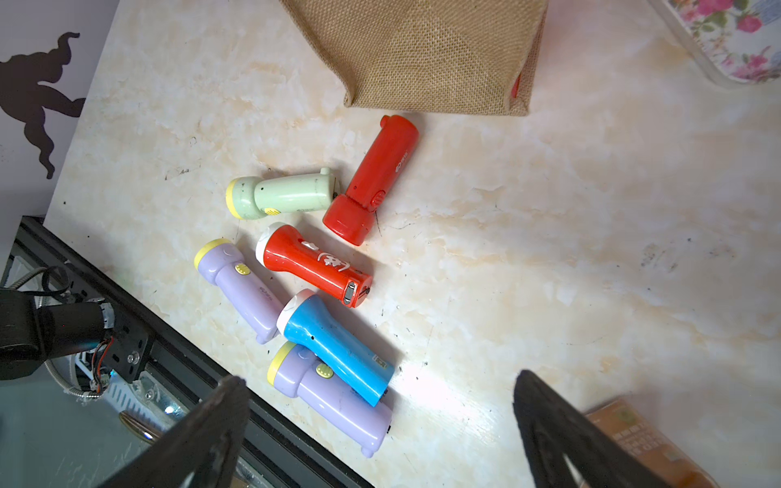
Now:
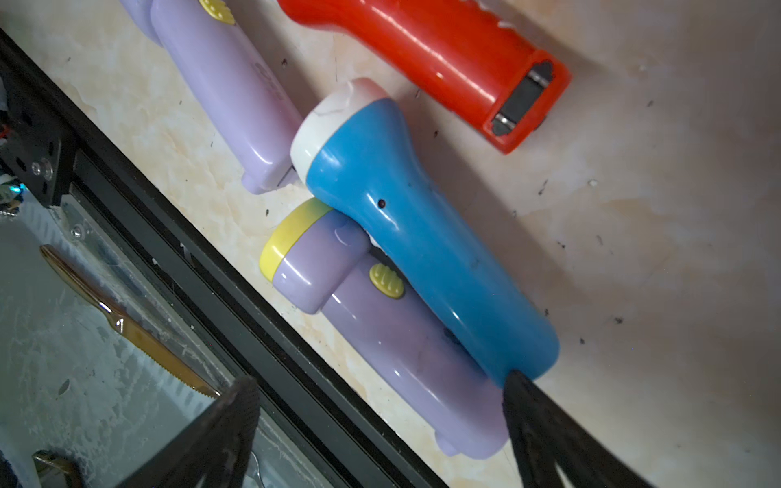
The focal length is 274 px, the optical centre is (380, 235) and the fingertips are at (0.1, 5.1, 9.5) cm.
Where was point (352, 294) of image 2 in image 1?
[309, 381]
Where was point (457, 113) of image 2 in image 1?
[335, 297]
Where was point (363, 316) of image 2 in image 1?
[314, 390]
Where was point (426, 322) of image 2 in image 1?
[342, 385]
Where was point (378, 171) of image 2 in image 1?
[310, 325]
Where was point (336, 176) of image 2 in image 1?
[296, 330]
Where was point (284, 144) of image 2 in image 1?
[274, 319]
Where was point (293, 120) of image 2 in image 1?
[278, 308]
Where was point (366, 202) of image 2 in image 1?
[308, 338]
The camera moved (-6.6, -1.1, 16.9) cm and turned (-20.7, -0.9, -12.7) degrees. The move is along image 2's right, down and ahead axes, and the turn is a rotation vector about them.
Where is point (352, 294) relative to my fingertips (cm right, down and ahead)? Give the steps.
Same point in image 1: (309, 381)
Lens distortion: small
With the camera's turn undone = (309, 381) rotated by (20.7, 0.9, 12.7) degrees = (304, 255)
Disparity in x = 304 - 352 = -48 px
Pixels from centre = 304 - 380 = -76 px
Depth = (focal length × move right - pixels from centre × move ahead) / disparity = (274 × (-6.6) - (-76) × 16.9) / (-48) = (-1808.4 - (-1284.4)) / (-48) = -524 / (-48) = 10.9 cm
Right of the camera ≈ -1.1 cm
Down from the camera ≈ 2.2 cm
Offset = (right, down, depth) - fingertips = (-1.1, 2.2, 10.9) - (0.1, 5.1, 9.5) = (-1.2, -2.9, 1.4) cm
If I closed now, would that point be between the fingertips? no
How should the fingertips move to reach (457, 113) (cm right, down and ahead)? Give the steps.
Same point in image 1: (335, 297)
Lens distortion: small
With the camera's turn undone = (335, 297) rotated by (20.7, 0.9, 12.7) degrees = (338, 187)
Disparity in x = 338 - 457 = -119 px
Pixels from centre = 338 - 380 = -42 px
Depth = (focal length × move right - pixels from centre × move ahead) / disparity = (274 × (-6.6) - (-42) × 16.9) / (-119) = (-1808.4 - (-709.8)) / (-119) = -1098.6 / (-119) = 9.2 cm
Right of the camera ≈ 2.6 cm
Down from the camera ≈ -3.8 cm
Offset = (right, down, depth) - fingertips = (2.6, -3.8, 9.2) - (0.1, 5.1, 9.5) = (2.5, -8.9, -0.3) cm
If I closed now, would that point be between the fingertips? no
